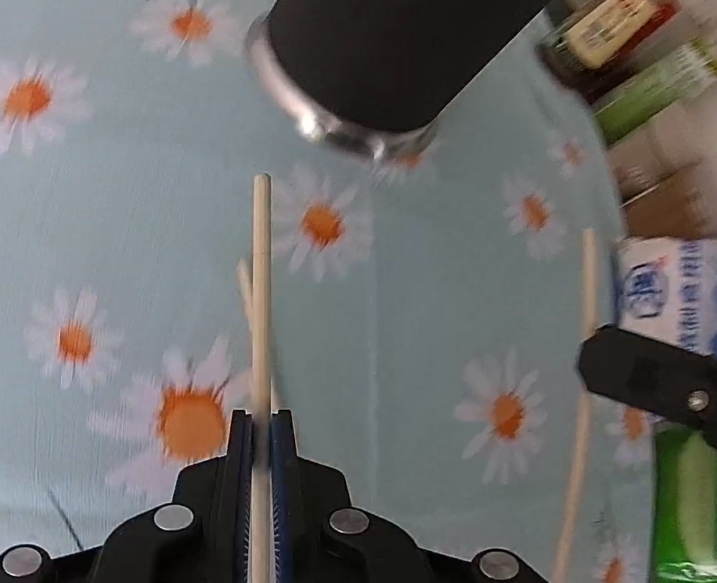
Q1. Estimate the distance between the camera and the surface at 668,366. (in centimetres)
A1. 11.4 centimeters

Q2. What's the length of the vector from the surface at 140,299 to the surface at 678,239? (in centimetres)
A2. 35.1 centimeters

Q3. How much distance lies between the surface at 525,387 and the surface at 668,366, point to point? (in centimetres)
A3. 13.9 centimeters

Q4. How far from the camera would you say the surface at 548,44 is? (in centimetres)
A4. 38.1 centimeters

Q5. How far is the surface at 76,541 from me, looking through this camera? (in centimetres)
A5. 13.0 centimeters

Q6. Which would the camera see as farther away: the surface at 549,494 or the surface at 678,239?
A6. the surface at 678,239

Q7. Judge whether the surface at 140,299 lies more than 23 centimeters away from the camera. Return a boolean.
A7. false

